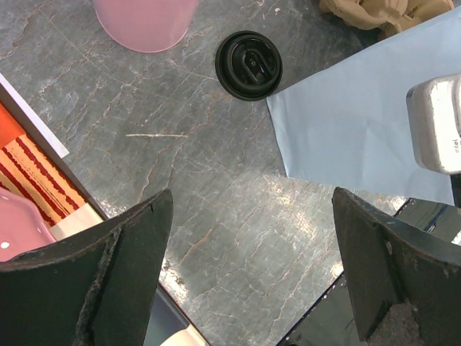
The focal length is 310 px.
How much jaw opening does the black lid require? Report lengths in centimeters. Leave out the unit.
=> 8.3
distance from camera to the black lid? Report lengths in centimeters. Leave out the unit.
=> 38.8
